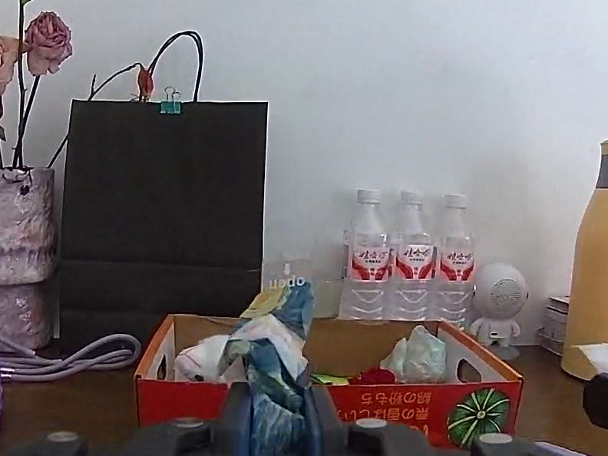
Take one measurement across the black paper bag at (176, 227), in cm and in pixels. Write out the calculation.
True size ~ 24.6 cm
Edge pixels: (62, 227), (262, 228)
Apparent size = sqrt((262 - 62)**2 + (228 - 227)**2) = 200 px
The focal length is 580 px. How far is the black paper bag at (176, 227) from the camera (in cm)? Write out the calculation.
Distance from the camera = focal length * true size / apparent size = 580 * 24.6 / 200 = 71.3 cm
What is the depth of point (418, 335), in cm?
62.5
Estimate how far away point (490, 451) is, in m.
0.087
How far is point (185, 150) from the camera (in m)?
0.670
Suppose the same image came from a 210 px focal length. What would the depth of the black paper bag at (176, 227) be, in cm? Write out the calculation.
Distance from the camera = focal length * true size / apparent size = 210 * 24.6 / 200 = 25.8 cm
